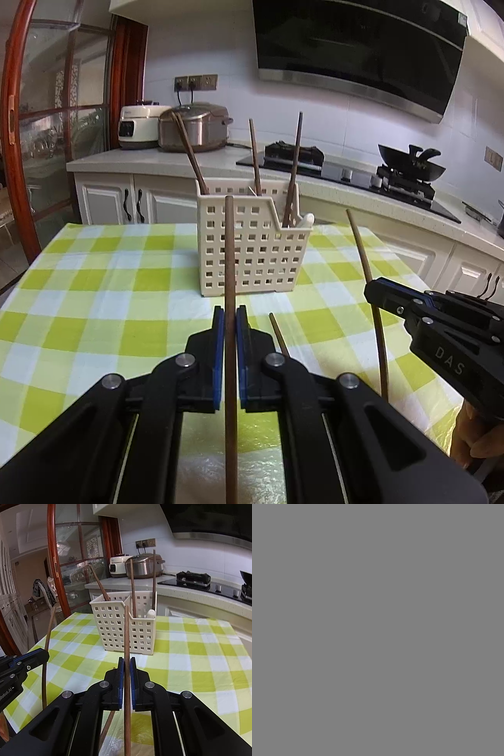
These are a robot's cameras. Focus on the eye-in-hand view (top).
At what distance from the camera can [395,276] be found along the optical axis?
432 millimetres

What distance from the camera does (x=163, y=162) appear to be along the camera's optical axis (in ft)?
2.257

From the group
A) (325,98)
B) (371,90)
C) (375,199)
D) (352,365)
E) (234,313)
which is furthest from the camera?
(325,98)

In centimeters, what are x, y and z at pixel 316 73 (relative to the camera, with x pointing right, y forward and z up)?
(30.1, 80.2, 77.3)

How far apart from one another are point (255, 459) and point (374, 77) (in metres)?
1.204

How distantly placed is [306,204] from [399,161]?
1.422 ft

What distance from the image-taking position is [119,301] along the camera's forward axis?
0.291 m

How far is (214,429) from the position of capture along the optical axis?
171mm

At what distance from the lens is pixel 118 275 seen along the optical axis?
337mm

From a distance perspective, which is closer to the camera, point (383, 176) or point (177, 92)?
point (383, 176)

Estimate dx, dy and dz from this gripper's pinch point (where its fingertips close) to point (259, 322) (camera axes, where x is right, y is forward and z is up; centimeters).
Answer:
(2.2, 16.8, -5.4)

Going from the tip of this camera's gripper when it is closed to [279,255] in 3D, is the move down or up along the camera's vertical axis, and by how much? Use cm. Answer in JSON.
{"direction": "up", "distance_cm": 3.1}

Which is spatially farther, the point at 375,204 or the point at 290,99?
the point at 290,99

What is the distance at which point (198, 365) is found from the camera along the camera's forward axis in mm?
77

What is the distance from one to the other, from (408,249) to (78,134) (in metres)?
1.559

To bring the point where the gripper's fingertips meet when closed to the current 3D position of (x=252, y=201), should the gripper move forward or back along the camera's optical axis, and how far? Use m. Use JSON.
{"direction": "forward", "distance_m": 0.135}

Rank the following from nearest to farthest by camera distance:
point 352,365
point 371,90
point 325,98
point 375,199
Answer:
1. point 352,365
2. point 375,199
3. point 371,90
4. point 325,98

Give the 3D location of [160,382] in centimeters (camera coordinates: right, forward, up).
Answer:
(-2.9, 6.4, -4.2)

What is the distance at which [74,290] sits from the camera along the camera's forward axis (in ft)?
0.950

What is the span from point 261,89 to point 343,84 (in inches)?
15.99

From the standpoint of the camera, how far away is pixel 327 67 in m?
0.758

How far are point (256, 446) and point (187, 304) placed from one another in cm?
20.4

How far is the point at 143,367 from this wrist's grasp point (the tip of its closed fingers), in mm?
159

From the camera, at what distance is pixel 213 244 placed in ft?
0.928

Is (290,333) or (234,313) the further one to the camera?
(290,333)

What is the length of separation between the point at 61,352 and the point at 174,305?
0.550 feet

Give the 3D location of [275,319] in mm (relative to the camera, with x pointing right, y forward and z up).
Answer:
(32, 307, -88)
